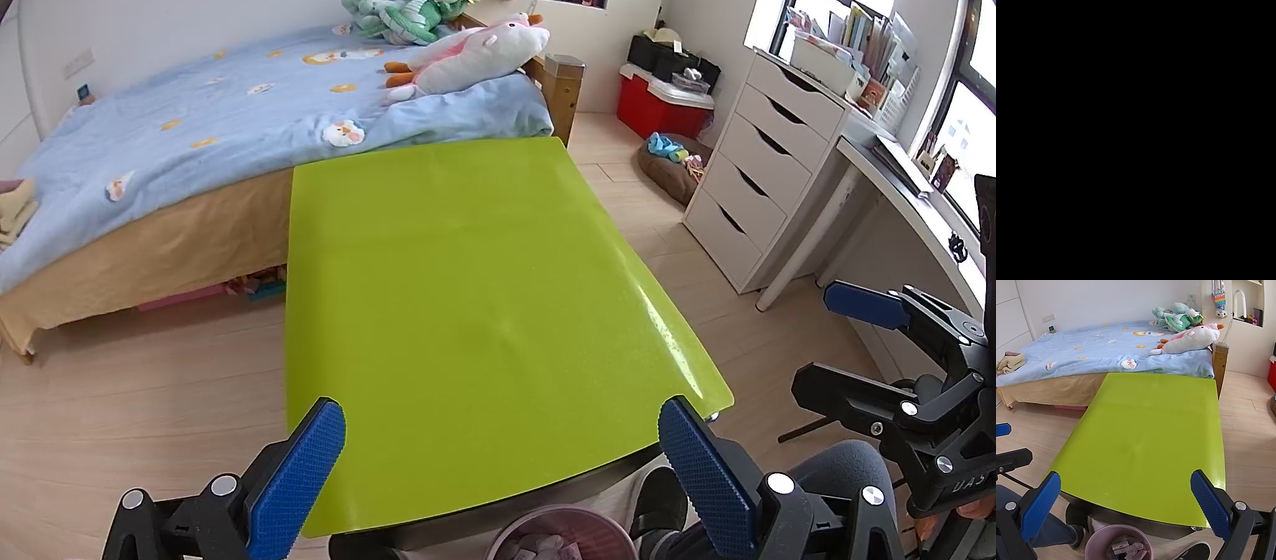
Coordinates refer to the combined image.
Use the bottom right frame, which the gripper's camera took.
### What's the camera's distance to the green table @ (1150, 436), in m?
0.4 metres

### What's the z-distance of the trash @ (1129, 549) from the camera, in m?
0.5 metres

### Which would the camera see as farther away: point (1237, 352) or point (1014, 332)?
point (1014, 332)

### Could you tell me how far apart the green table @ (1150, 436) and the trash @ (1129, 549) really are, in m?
0.4 metres

